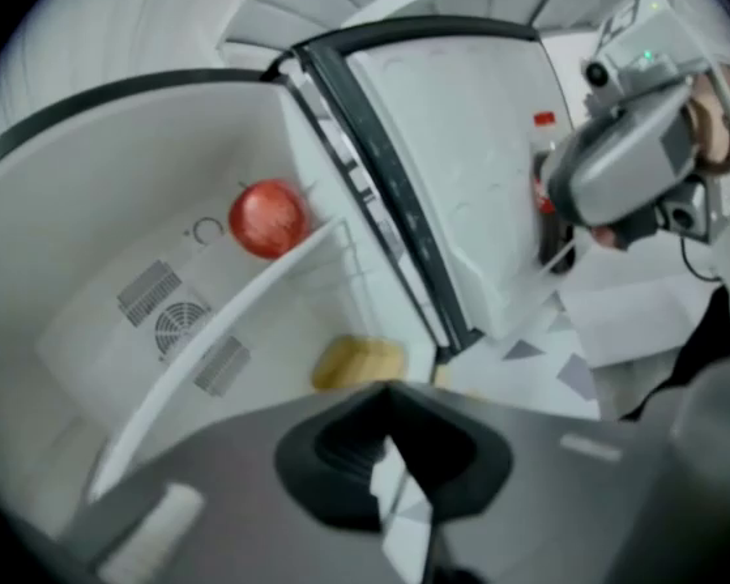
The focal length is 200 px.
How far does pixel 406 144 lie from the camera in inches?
6.41

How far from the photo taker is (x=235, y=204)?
0.152 meters

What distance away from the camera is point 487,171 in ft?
0.631

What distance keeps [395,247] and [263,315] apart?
0.789 feet

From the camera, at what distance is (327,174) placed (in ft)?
0.609

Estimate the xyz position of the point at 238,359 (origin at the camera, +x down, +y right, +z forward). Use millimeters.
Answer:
(103, -193, 270)

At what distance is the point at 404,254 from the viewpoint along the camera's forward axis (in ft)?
0.743

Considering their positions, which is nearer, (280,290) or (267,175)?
(267,175)

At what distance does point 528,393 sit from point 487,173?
0.314 metres

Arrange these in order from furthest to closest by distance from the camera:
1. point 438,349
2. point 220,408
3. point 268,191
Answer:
1. point 438,349
2. point 220,408
3. point 268,191

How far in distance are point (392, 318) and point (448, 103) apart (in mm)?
291

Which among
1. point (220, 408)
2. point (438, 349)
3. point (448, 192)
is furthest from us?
point (438, 349)

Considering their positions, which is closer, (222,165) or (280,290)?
(222,165)

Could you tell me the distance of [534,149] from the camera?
7.38 inches

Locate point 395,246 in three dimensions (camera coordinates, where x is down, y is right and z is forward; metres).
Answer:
(-0.054, 0.035, 0.227)

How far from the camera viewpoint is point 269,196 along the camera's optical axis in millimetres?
155

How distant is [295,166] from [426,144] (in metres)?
0.142

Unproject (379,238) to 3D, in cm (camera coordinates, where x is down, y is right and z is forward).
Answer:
(-6.2, 1.6, 22.3)

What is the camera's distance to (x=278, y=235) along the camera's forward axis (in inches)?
6.48

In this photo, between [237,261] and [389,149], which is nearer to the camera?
[389,149]

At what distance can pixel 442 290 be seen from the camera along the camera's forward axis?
0.235 meters

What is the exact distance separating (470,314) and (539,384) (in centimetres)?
15.5

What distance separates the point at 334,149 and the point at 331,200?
5.4 centimetres
